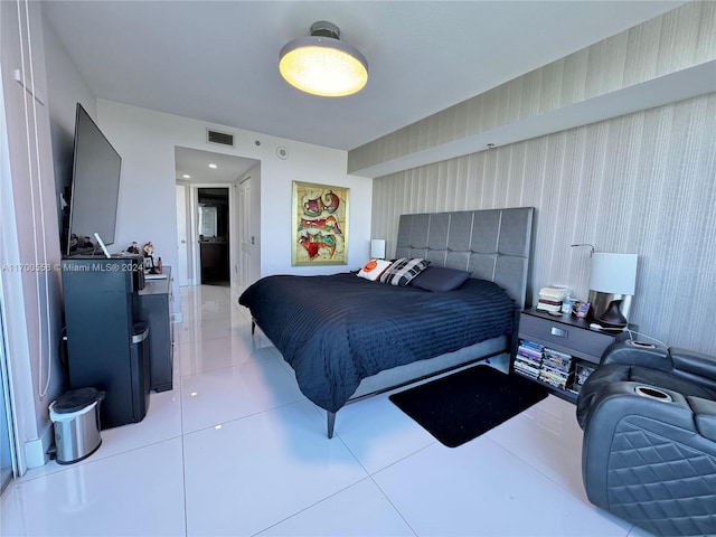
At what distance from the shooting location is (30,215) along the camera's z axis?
1405 millimetres

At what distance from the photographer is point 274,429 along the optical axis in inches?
69.5

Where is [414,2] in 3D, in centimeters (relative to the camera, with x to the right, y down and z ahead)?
(32, -151, 164)

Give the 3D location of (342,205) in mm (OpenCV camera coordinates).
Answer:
(-242, -1013, 4648)

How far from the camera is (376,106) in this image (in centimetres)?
292

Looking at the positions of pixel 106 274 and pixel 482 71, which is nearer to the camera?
pixel 106 274

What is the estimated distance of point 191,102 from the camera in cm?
299

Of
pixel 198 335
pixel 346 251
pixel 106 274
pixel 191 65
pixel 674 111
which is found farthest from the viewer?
pixel 346 251

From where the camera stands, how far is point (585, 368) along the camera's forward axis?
2.16 m

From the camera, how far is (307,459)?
5.05 ft

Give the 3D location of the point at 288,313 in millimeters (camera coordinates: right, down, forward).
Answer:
(-520, 337, 2154)

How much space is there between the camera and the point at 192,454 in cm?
154

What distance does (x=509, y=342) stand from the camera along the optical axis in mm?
2750

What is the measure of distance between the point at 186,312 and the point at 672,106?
5.38 m

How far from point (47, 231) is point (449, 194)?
11.5ft

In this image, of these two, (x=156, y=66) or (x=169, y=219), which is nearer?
(x=156, y=66)

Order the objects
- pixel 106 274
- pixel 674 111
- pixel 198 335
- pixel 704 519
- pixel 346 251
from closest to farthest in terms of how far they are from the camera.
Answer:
pixel 704 519 → pixel 106 274 → pixel 674 111 → pixel 198 335 → pixel 346 251

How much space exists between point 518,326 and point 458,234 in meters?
1.26

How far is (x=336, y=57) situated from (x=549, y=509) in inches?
100

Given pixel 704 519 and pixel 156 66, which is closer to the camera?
pixel 704 519

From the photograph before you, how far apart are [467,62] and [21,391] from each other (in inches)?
128

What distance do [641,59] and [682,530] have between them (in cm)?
232

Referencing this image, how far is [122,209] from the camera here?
322cm
